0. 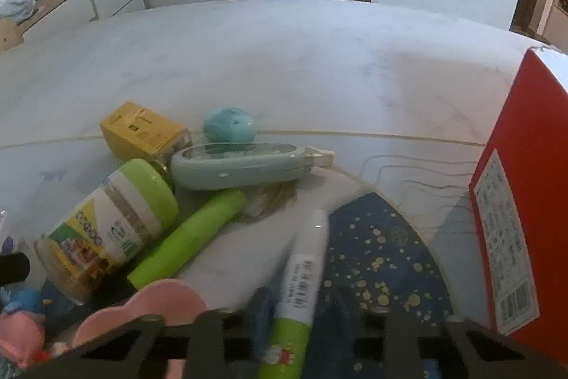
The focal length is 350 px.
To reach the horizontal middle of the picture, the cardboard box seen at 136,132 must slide right.
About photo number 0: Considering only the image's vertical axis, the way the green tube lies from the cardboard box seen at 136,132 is down.
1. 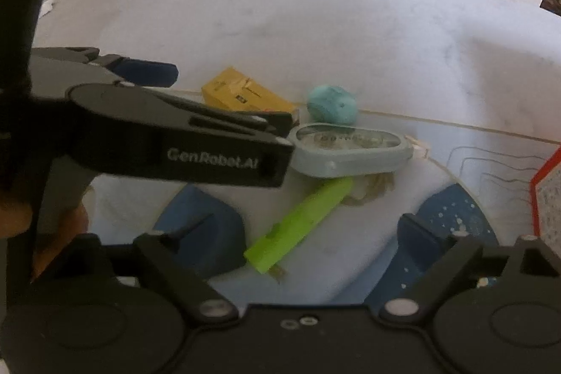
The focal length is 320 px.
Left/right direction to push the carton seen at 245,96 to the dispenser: right.
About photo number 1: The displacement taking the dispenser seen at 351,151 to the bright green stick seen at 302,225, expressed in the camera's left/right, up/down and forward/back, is 31 mm to the left, 45 mm down and 11 mm back.
